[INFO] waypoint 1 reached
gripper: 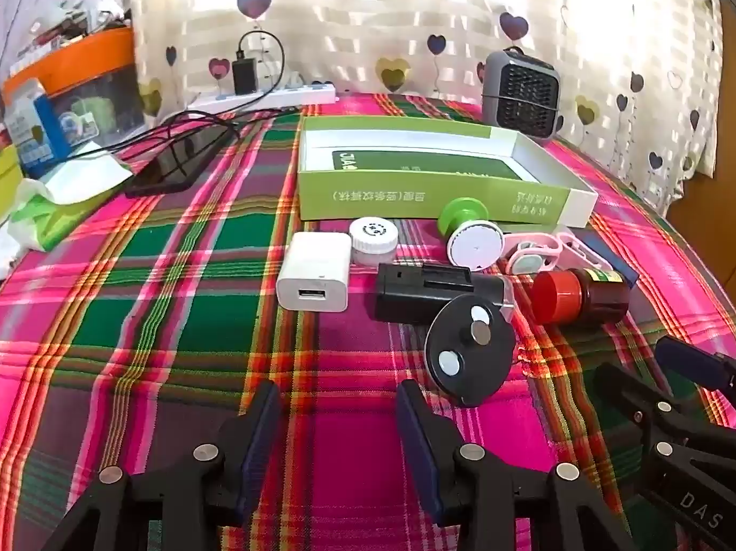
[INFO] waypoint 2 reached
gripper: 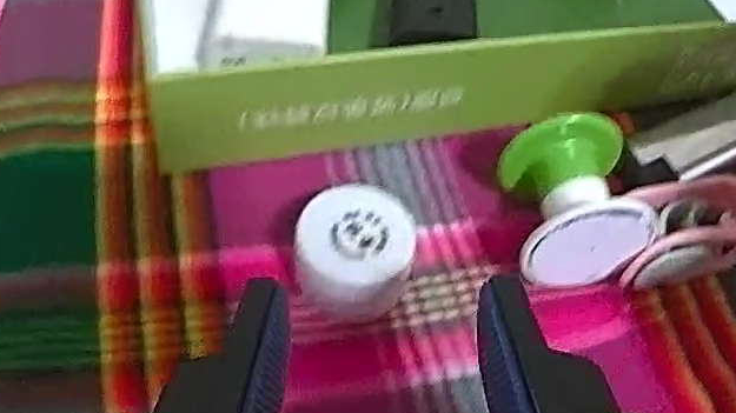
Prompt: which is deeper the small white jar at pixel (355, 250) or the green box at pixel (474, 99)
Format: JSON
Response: {"result": "green box"}

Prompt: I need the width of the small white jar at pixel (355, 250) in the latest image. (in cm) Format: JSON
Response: {"result_cm": 2.7}

